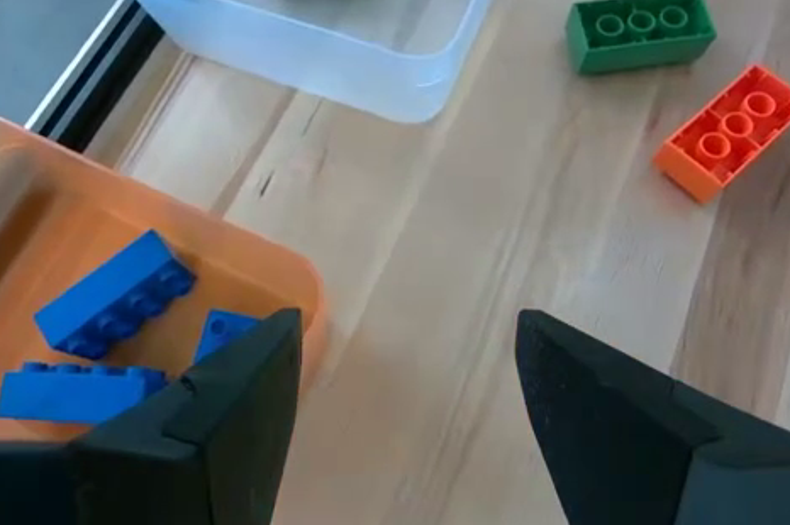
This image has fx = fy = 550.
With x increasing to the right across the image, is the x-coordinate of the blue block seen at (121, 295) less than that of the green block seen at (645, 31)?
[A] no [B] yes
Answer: B
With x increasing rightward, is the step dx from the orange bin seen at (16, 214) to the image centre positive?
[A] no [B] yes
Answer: B
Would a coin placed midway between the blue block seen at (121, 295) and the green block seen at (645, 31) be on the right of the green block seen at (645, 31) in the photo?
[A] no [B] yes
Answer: A
